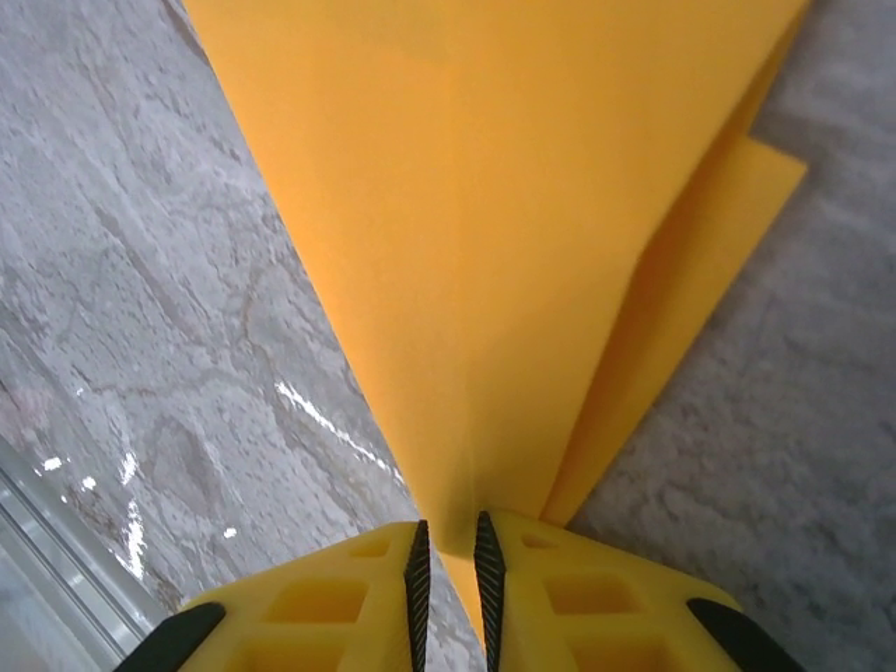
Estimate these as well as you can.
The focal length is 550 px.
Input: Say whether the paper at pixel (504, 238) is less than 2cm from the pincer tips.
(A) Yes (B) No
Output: B
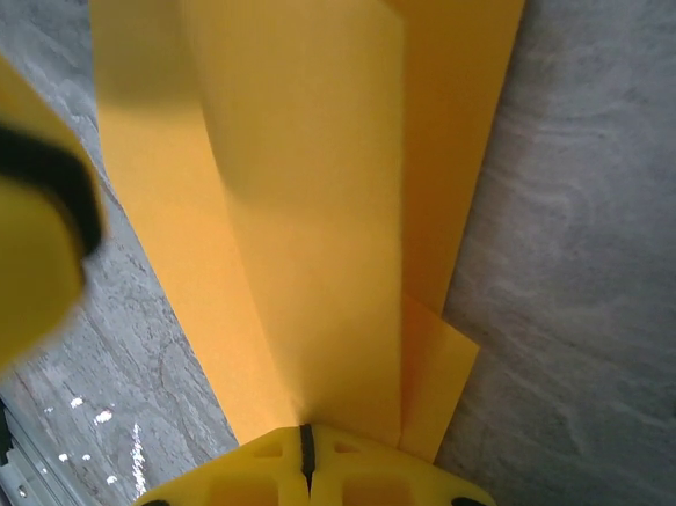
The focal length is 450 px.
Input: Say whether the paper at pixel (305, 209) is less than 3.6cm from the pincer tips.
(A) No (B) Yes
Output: A
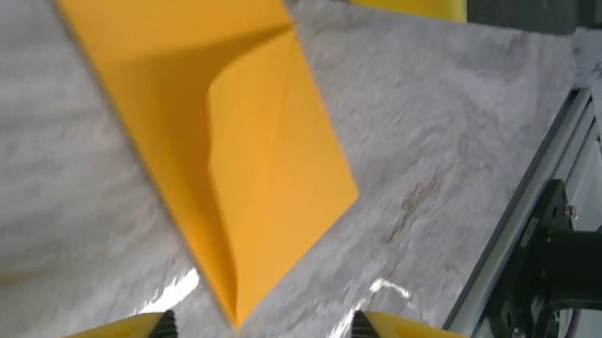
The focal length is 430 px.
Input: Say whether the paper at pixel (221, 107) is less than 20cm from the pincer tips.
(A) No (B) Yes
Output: B
